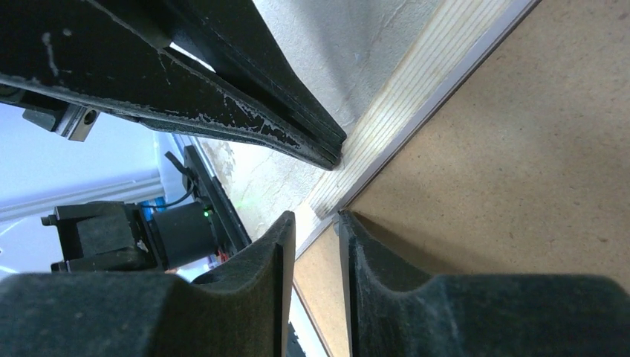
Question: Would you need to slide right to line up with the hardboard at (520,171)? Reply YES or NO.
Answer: YES

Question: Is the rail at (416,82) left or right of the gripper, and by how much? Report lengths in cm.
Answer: Roughly 2.8 cm to the right.

